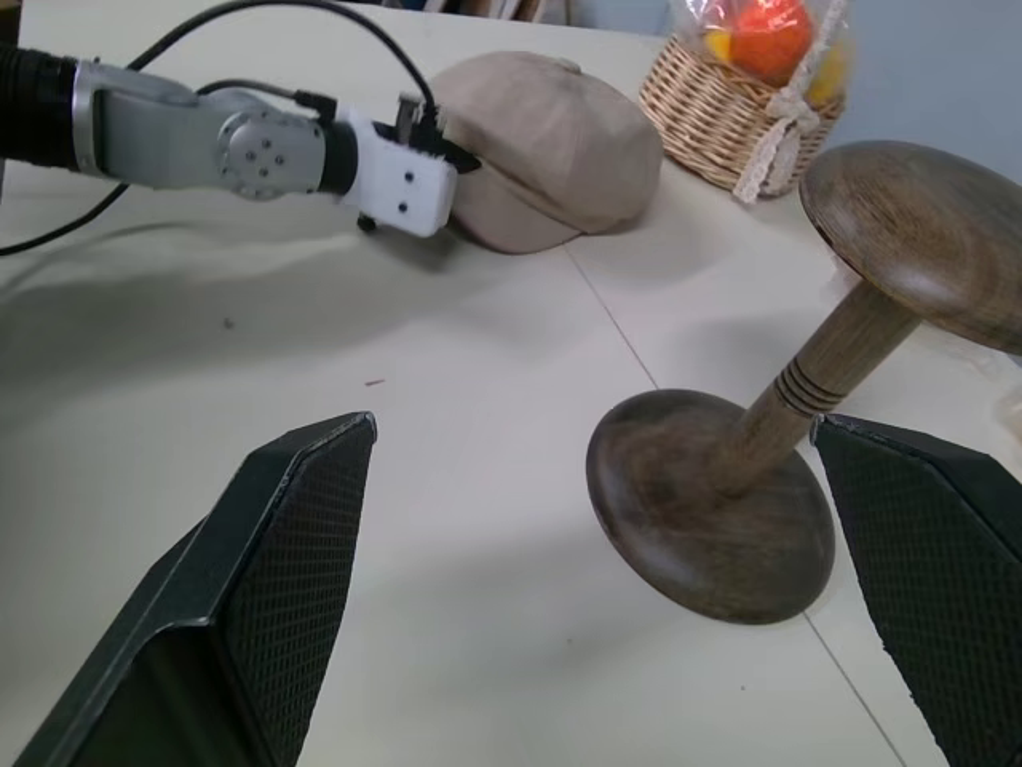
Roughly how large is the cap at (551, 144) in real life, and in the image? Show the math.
Physical size ≈ 14.2 cm
Edge pixels: (537, 55), (567, 240)
Apparent size = √((567 - 537)² + (240 - 55)²) = 187 px
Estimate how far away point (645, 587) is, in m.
0.33
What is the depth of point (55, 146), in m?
0.29
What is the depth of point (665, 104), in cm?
64.0
